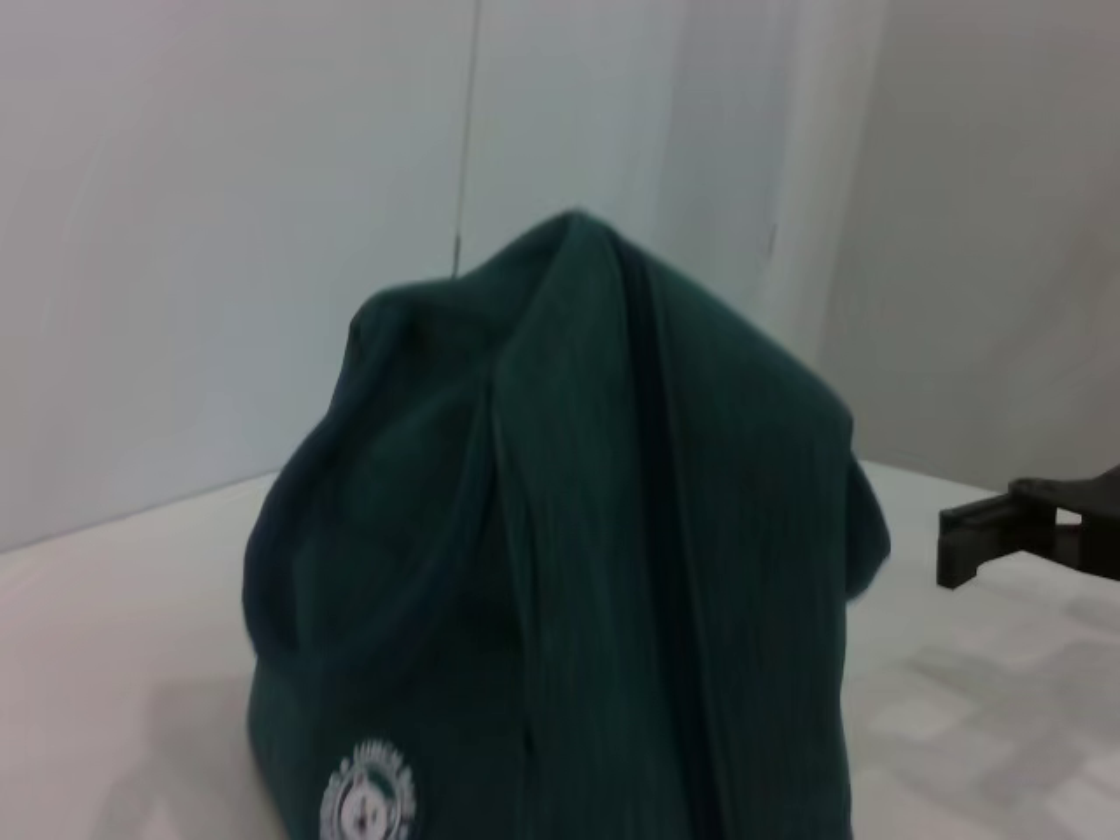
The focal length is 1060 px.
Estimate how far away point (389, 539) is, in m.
0.293
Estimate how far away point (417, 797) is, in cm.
26.3
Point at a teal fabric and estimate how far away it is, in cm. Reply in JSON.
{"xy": [457, 602], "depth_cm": 25.9}
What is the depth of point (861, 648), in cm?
53.7
